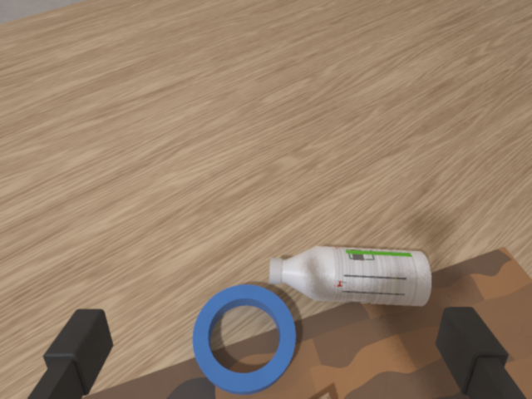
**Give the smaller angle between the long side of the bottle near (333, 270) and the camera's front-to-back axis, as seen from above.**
about 89°

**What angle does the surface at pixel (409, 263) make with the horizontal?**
about 5°

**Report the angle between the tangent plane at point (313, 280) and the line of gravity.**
about 42°

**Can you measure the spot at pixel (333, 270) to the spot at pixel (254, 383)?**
about 13.7 cm

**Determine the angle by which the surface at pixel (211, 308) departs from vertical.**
about 89°

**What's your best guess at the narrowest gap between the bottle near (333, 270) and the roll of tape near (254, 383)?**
about 0.6 cm

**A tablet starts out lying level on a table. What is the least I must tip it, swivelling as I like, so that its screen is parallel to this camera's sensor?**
about 36°

